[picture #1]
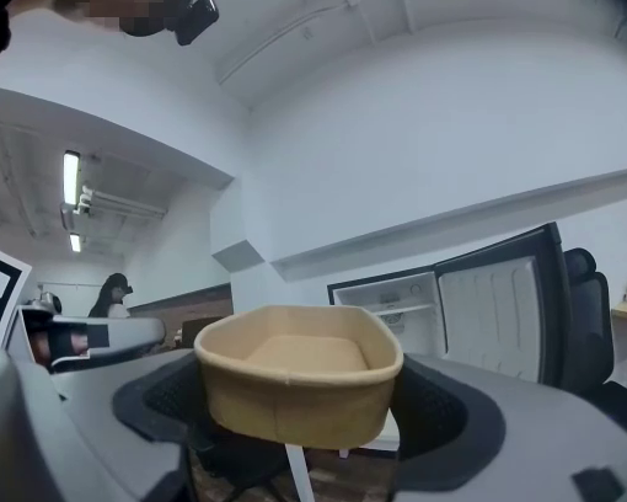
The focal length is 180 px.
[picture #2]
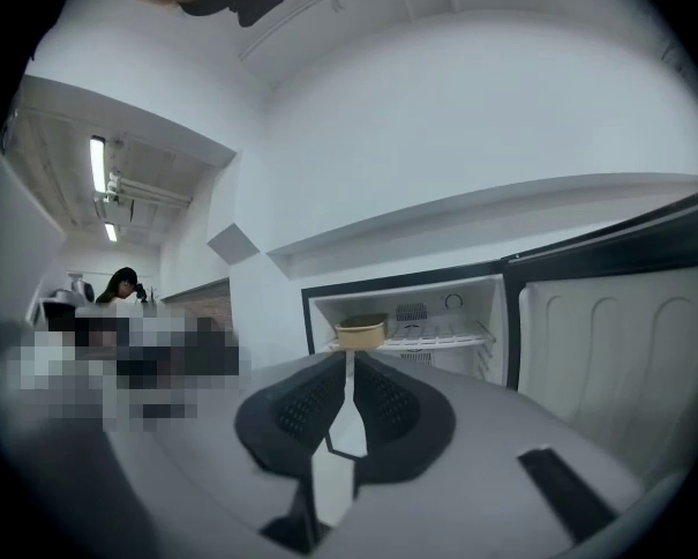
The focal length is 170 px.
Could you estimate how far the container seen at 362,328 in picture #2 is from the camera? Around 35.3 centimetres.
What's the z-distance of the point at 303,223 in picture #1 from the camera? Around 114.6 centimetres.
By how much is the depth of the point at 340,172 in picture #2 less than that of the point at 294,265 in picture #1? 63.1 centimetres.
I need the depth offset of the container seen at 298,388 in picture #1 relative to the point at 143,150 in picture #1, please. Around -72.7 centimetres.
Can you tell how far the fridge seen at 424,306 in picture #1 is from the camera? Around 61.3 centimetres.
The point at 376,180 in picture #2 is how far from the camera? Around 59.4 centimetres.
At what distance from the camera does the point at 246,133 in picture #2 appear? Around 85.7 centimetres.
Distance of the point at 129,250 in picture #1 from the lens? Around 357.5 centimetres.
